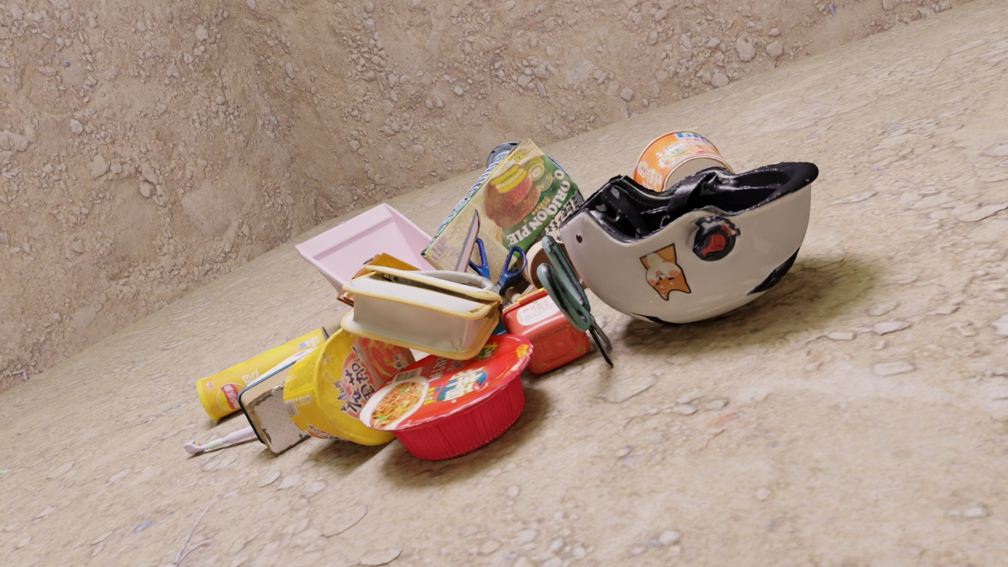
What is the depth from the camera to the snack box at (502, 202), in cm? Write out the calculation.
Edge pixels: (537, 145), (437, 269)
Real size parallel to the image plane ≈ 24.2 cm
Size in the image = √((537 − 437)² + (269 − 145)²) = 159 px
Focal length ≈ 720 px
Depth = focal length × real size ÷ size in the image = 720 × 24.2 ÷ 159 = 109.6 cm
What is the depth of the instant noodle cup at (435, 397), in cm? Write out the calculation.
Edge pixels: (359, 414), (529, 361)
Real size parallel to the image plane ≈ 18.9 cm
Size in the image = √((529 − 359)² + (414 − 361)²) = 178 px
Depth = focal length × real size ÷ size in the image = 720 × 18.9 ÷ 178 = 76.4 cm
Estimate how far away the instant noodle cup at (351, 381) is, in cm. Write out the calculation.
Edge pixels: (285, 405), (393, 434)
Real size parallel to the image plane ≈ 13.2 cm
Size in the image = √((393 − 285)² + (434 − 405)²) = 112 px
Depth = focal length × real size ÷ size in the image = 720 × 13.2 ÷ 112 = 84.9 cm
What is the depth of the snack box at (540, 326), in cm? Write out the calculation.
Edge pixels: (526, 294), (565, 365)
Real size parallel to the image plane ≈ 9.4 cm
Size in the image = √((565 − 526)² + (365 − 294)²) = 81 px
Depth = focal length × real size ÷ size in the image = 720 × 9.4 ÷ 81 = 83.6 cm
